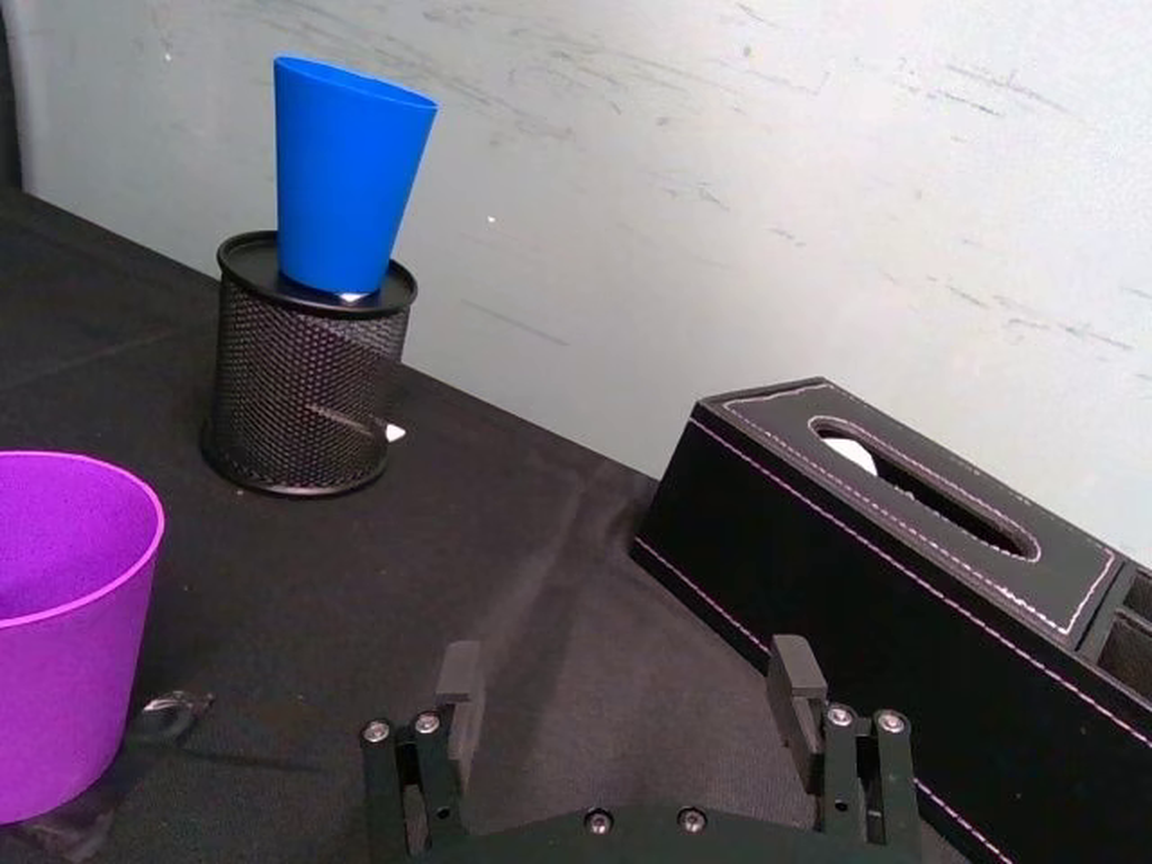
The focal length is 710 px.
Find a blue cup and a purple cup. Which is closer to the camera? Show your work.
Blue cup: pixel (353, 130), depth ≈ 25.7 cm
Purple cup: pixel (81, 522), depth ≈ 19.1 cm
Depths: 19.1 < 25.7
Closer to the camera: purple cup
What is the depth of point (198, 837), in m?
0.192
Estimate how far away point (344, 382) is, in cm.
30.0
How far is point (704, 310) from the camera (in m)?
0.647
